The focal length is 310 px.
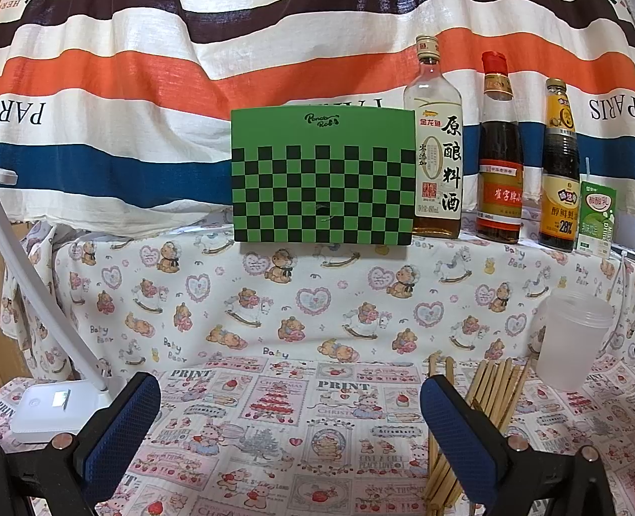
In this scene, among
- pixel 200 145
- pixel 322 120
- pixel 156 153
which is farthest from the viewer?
pixel 200 145

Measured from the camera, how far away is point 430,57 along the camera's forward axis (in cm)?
29.8

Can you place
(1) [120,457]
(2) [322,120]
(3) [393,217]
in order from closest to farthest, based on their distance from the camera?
(1) [120,457] → (2) [322,120] → (3) [393,217]

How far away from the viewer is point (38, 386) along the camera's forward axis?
7.93 inches

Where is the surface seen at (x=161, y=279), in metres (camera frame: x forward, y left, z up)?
(0.326, 0.181, -0.022)

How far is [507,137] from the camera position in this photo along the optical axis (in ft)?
1.02

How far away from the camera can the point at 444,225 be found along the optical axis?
1.098 ft

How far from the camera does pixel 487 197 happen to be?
339 mm

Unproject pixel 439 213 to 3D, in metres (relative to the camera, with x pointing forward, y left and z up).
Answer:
(0.332, -0.139, 0.053)

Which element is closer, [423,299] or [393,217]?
[393,217]

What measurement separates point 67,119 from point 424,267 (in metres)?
0.47

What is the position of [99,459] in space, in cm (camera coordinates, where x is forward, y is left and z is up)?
(5.1, 5.5, -5.0)

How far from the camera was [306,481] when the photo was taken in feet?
0.57

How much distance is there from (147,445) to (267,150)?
11.00 inches

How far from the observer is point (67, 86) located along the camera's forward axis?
0.821 feet

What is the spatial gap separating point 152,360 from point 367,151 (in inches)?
14.09

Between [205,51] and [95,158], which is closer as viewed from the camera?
[95,158]

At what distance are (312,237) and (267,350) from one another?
144 millimetres

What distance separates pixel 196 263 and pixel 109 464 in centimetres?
28.3

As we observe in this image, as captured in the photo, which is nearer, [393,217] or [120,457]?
[120,457]

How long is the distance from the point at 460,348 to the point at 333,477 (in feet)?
0.77

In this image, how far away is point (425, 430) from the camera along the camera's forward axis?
227 millimetres

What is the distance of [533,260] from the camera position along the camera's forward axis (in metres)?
0.31
